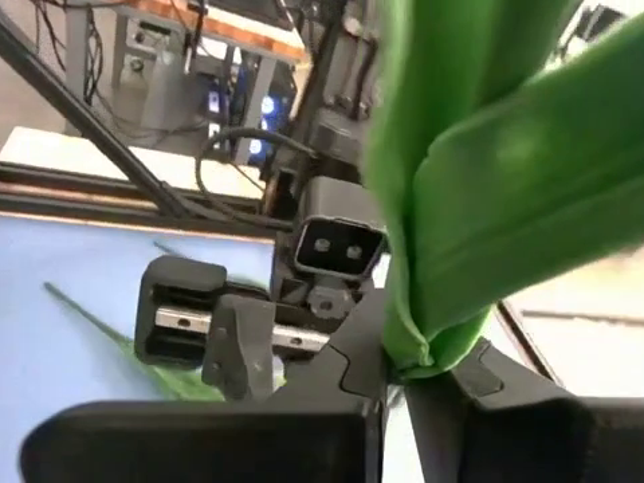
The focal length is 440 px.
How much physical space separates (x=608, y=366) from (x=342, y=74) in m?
2.461

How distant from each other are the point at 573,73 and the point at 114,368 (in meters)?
0.466

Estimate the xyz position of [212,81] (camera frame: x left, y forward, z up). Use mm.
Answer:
(594, 2443, 883)

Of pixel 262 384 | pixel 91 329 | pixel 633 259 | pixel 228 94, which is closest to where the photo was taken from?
pixel 262 384

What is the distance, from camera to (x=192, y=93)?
227.7 centimetres

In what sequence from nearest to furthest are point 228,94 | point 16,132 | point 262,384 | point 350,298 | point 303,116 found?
1. point 262,384
2. point 350,298
3. point 303,116
4. point 16,132
5. point 228,94

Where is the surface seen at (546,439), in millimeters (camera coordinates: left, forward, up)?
(-22, 40, -19)

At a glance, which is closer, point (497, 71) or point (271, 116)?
point (497, 71)

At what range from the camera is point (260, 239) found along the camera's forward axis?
2.126ft

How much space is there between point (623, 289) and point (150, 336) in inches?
136.03

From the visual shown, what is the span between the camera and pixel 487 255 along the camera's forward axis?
6.1cm

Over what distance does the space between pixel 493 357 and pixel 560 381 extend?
2.119ft

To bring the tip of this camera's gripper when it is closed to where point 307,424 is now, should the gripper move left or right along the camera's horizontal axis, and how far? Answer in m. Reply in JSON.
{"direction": "left", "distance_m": 0.021}

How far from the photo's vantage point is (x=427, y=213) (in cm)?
6.6

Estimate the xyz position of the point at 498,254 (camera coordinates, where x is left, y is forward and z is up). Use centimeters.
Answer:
(-2.5, 6.0, -0.2)

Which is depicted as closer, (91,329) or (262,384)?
(262,384)

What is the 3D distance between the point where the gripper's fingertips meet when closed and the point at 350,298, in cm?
14.9

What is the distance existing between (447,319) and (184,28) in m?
1.532

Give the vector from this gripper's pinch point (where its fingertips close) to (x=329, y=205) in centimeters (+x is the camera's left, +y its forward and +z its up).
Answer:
(1.6, 12.5, 3.6)

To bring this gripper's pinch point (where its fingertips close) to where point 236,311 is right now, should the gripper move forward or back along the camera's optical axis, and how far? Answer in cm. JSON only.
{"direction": "forward", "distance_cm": 9.6}

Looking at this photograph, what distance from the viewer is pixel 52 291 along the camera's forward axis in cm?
47.5

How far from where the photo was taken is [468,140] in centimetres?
5.9

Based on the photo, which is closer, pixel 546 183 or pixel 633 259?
pixel 546 183

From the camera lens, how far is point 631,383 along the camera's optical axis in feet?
6.921

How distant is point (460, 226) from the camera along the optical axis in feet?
0.204

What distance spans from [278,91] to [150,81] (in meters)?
0.954

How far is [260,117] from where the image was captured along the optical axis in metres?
1.695
